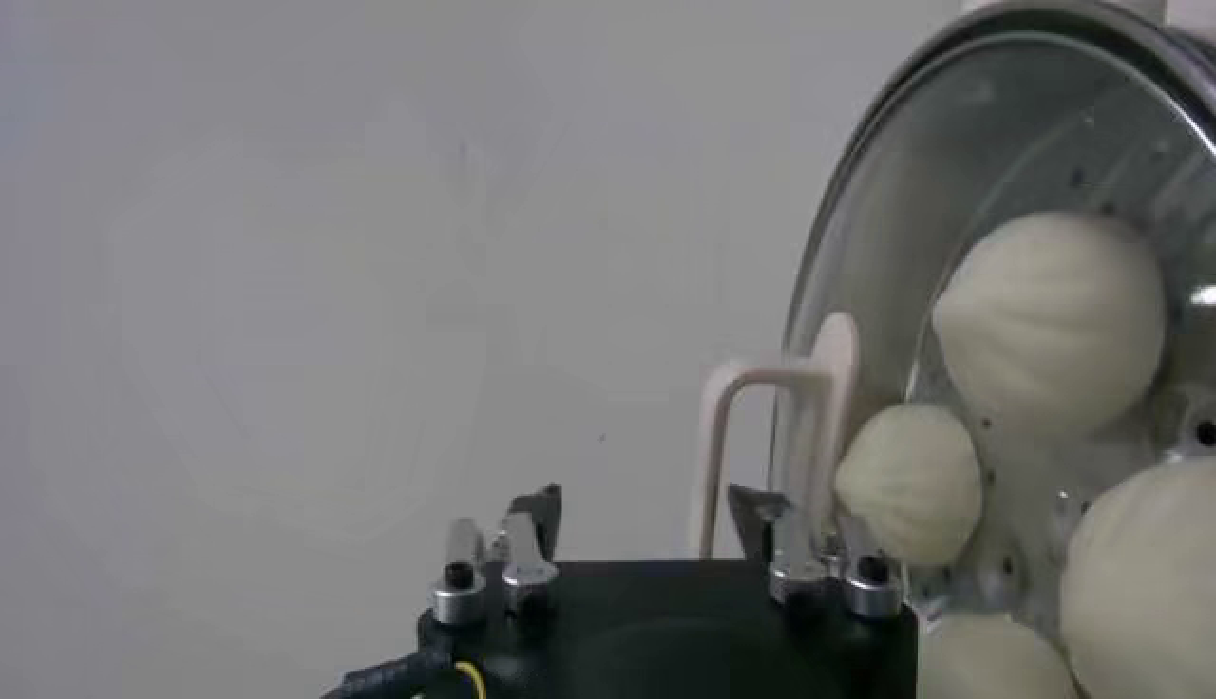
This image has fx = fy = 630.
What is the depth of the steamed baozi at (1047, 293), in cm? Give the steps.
Real size ≈ 7.1 cm
Edges: (1047, 213), (1047, 432)
Size in the image = 432 - 213 = 219 px
Depth = focal length · real size / size in the image = 630 · 7.1 / 219 = 20.4 cm
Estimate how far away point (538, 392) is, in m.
0.523
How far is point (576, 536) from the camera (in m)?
0.534
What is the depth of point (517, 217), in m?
0.511
